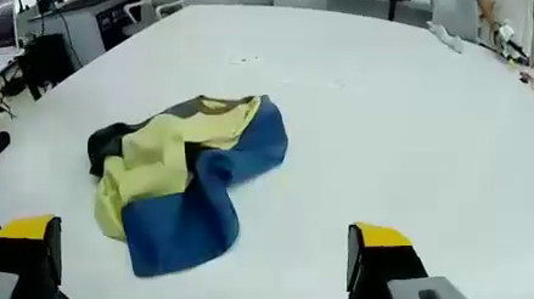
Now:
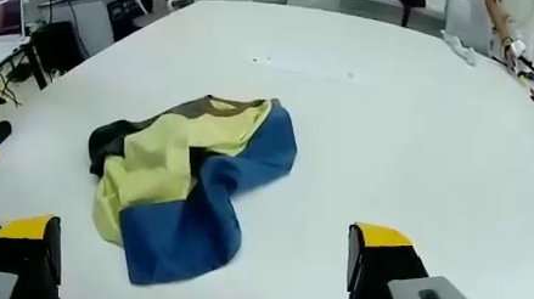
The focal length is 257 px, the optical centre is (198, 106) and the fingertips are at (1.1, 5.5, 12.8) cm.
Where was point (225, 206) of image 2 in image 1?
[221, 197]
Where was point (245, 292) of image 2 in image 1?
[244, 280]
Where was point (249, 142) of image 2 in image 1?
[242, 136]
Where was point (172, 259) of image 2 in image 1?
[173, 249]
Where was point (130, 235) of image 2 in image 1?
[132, 229]
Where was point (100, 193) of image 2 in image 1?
[101, 192]
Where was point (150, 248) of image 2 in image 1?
[152, 240]
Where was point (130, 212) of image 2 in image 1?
[131, 207]
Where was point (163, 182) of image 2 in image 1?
[161, 177]
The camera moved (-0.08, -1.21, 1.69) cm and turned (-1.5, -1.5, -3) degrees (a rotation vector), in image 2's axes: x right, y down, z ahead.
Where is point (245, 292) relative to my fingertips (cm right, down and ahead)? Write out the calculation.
In image 1: (244, 280)
Lens distortion: too large to triangulate
Depth by eye ≈ 20.1 cm
Right of the camera ≈ 4.6 cm
Down from the camera ≈ 18.3 cm
Offset = (right, down, depth) - fingertips = (4.6, 18.3, 20.1) - (1.1, 5.5, 12.8) = (3.5, 12.8, 7.3) cm
If I closed now, would that point be between the fingertips? no
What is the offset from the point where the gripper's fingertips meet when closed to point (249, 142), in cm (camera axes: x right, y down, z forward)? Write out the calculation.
In image 1: (242, 136)
Lens distortion: small
Corrected for the turn = (242, 136) rotated by (1.5, 1.5, 3) degrees = (247, 132)
Parallax in y = 132 - 142 = -10 px
Pixels from centre = 132 - 106 = 26 px
Depth = (focal length × move down - pixels from centre × move ahead) / parallax = (257 × (-1.21) - 26 × 1.69) / (-10) = (-310.97 - 43.94) / (-10) = -354.91 / (-10) = 35.5 cm
Right of the camera ≈ 7.3 cm
Down from the camera ≈ 5.1 cm
Offset = (right, down, depth) - fingertips = (7.3, 5.1, 35.5) - (1.1, 5.5, 12.8) = (6.2, -0.4, 22.7) cm
If I closed now, would that point be between the fingertips? no
